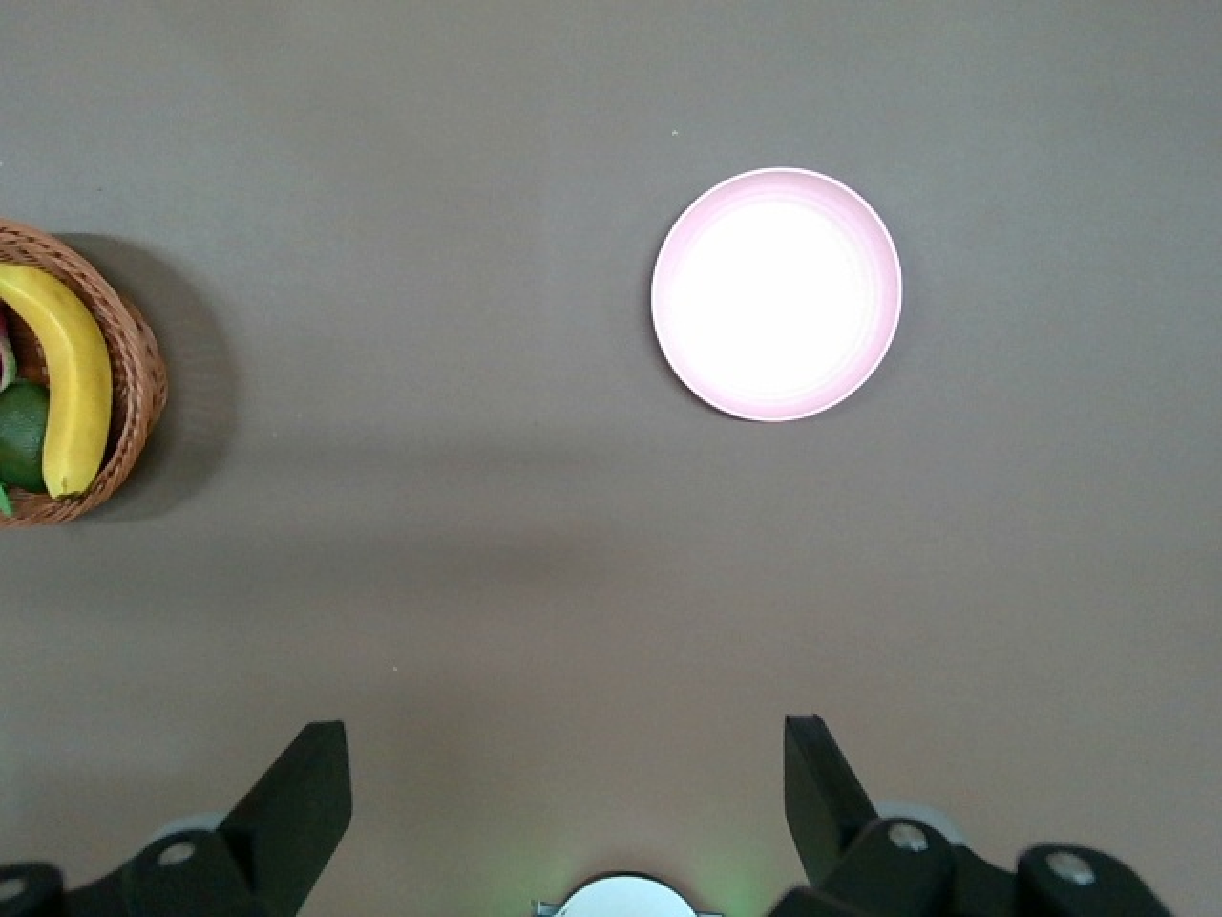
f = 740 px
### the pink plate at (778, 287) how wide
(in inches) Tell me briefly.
Looks like 8 in.

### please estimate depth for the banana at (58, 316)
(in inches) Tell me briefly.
Somewhere near 22 in.

